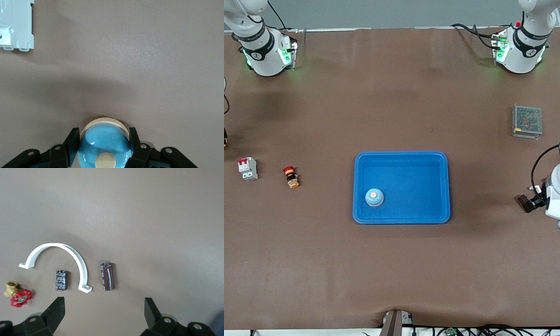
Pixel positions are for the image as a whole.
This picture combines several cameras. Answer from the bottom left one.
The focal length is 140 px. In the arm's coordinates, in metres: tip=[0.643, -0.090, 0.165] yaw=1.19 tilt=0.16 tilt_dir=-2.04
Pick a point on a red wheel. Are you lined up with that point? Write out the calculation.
Red wheel: at (19, 294)
Going straight down, the gripper lands at: (120, 273)
Error right in the picture ~ -0.256 m
Error up in the picture ~ -0.052 m
Picture right, in the arm's axes = (cos(yaw), sin(yaw)) = (cos(1.19), sin(1.19)) = (0.372, 0.928)
Picture up, in the arm's axes = (-sin(yaw), cos(yaw)) = (-0.928, 0.372)
Move = error right * picture right + error up * picture up = -0.256 * (0.372, 0.928) + (-0.052) * (-0.928, 0.372) = (-0.047, -0.257) m
Goal = tip + move = (0.643, -0.090) + (-0.047, -0.257) = (0.596, -0.347) m
Length of the move = sqrt((-0.047)**2 + (-0.257)**2) = 0.261 m
Lined up (within 0.02 m)? 0.261 >= 0.02, so no
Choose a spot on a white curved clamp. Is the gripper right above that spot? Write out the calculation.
White curved clamp: at (76, 256)
Going straight down, the gripper lands at: (120, 273)
Error right in the picture ~ -0.100 m
Error up in the picture ~ 0.046 m
Picture right, in the arm's axes = (cos(yaw), sin(yaw)) = (cos(1.19), sin(1.19)) = (0.372, 0.928)
Picture up, in the arm's axes = (-sin(yaw), cos(yaw)) = (-0.928, 0.372)
Move = error right * picture right + error up * picture up = -0.100 * (0.372, 0.928) + 0.046 * (-0.928, 0.372) = (-0.080, -0.076) m
Goal = tip + move = (0.643, -0.090) + (-0.080, -0.076) = (0.563, -0.166) m
Length of the move = sqrt((-0.080)**2 + (-0.076)**2) = 0.110 m
Lined up (within 0.02 m)? 0.110 >= 0.02, so no
